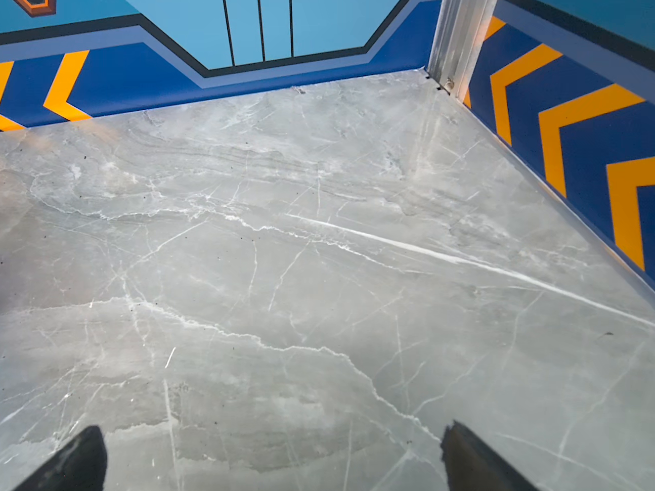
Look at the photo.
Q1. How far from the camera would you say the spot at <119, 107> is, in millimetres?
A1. 392 millimetres

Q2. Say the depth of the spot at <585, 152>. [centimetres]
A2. 33.4 centimetres

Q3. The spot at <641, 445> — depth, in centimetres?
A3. 17.7 centimetres

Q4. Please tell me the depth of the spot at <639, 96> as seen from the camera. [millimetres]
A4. 289 millimetres

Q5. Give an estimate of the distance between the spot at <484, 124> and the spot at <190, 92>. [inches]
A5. 14.2 inches

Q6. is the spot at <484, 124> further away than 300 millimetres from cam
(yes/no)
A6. Yes

